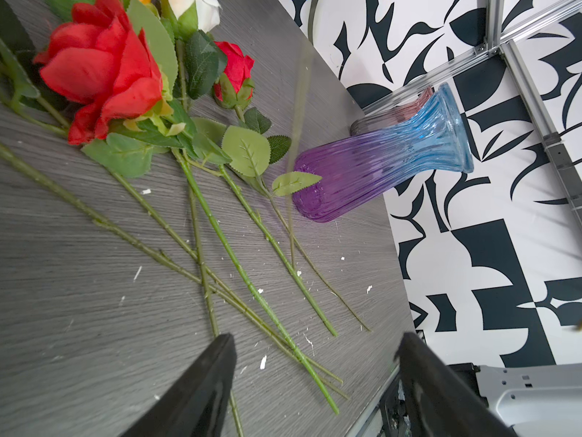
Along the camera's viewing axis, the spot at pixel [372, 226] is 61.1 centimeters out.
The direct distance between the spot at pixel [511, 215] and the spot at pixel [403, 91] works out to 50.5 centimeters.
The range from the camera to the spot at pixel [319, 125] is 50.1 centimeters.
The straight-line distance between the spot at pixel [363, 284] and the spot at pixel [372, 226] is 18.2 centimeters.
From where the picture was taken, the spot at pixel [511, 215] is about 61.6 centimeters away.
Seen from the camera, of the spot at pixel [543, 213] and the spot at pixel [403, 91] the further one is the spot at pixel [403, 91].
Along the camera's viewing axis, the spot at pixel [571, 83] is 56.3 centimeters out.
